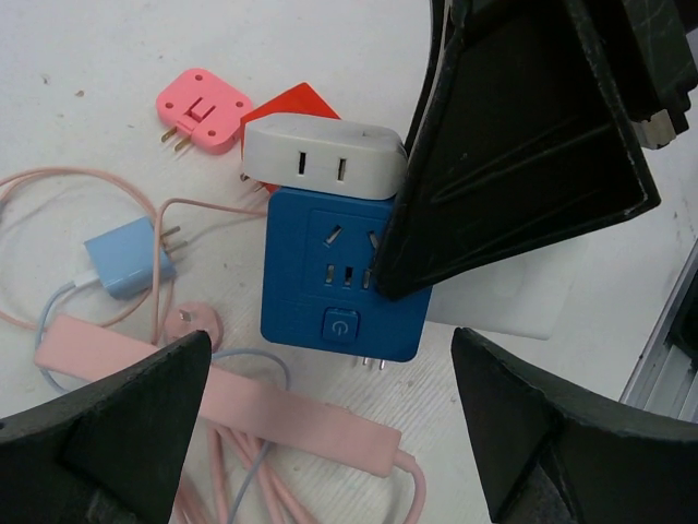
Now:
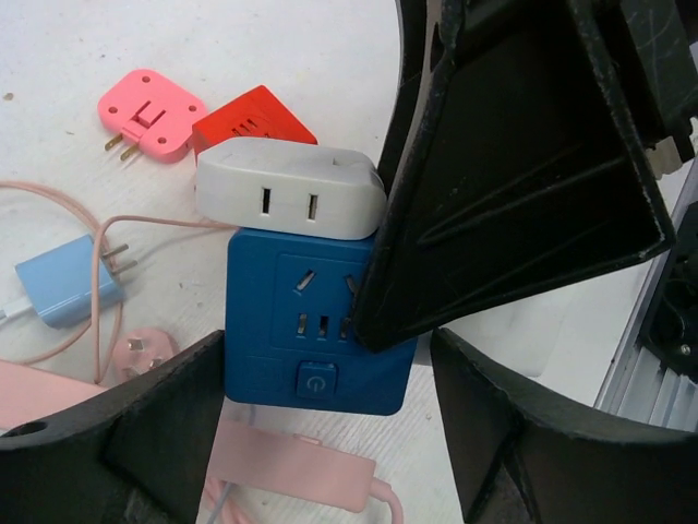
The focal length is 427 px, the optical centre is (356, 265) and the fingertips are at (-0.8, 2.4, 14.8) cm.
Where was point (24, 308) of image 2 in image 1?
[90, 280]
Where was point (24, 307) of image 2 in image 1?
[90, 279]
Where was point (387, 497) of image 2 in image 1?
[411, 468]
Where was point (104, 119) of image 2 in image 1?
[161, 114]
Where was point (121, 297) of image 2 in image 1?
[173, 274]
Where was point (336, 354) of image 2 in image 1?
[358, 302]
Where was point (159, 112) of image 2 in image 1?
[210, 108]
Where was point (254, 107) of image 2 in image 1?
[296, 102]
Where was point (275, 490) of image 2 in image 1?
[305, 450]
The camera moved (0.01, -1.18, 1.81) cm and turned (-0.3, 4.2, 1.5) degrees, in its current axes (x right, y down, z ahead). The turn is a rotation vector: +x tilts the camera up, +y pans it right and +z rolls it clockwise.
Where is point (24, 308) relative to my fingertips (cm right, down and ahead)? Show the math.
In image 1: (90, 280)
Lens distortion: small
Corrected for the turn = (90, 280) rotated by (0.3, -4.2, -1.5) degrees = (45, 286)
Shift in y = 286 - 308 = -22 px
Pixels from centre = 286 - 265 = 21 px
Depth = (focal length · move down - pixels from centre · move ahead) / shift = (427 · (-1.18) - 21 · 1.81) / (-22) = (-503.86 - 38.01) / (-22) = -541.87 / (-22) = 24.6 cm
Right of the camera ≈ -19.4 cm
Down from the camera ≈ 2.5 cm
From the fingertips = (right, down, depth) - fingertips = (-19.4, 2.5, 24.6) - (-0.8, 2.4, 14.8) = (-18.6, 0.1, 9.8) cm
Between the fingers? no
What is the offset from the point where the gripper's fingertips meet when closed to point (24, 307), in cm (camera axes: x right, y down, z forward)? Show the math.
In image 1: (90, 279)
Lens distortion: small
Corrected for the turn = (90, 279) rotated by (0.3, -4.2, -1.5) degrees = (45, 285)
Shift in y = 285 - 307 = -22 px
Pixels from centre = 285 - 265 = 20 px
Depth = (focal length · move down - pixels from centre · move ahead) / shift = (427 · (-1.18) - 20 · 1.81) / (-22) = (-503.86 - 36.2) / (-22) = -540.06 / (-22) = 24.5 cm
Right of the camera ≈ -19.3 cm
Down from the camera ≈ 2.4 cm
From the fingertips = (right, down, depth) - fingertips = (-19.3, 2.4, 24.5) - (-0.8, 2.4, 14.8) = (-18.5, 0.0, 9.7) cm
Between the fingers? no
